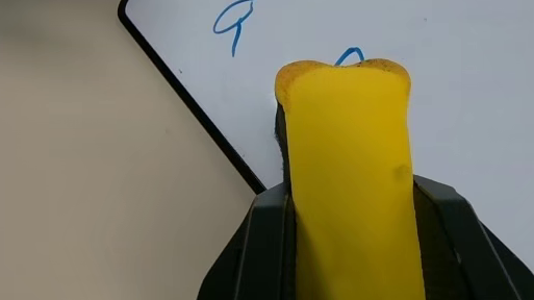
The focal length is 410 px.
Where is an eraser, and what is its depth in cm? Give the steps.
Pixel: (352, 189)
Edge pixels: (293, 203), (412, 194)
Apparent size = √((412 - 293)² + (203 - 194)²) = 119 px
Real size ≈ 2.6 cm
Depth = focal length · real size / apparent size = 410 · 2.6 / 119 = 9.0 cm
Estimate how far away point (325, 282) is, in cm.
8.5
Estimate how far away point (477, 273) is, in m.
0.065
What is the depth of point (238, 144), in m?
0.186
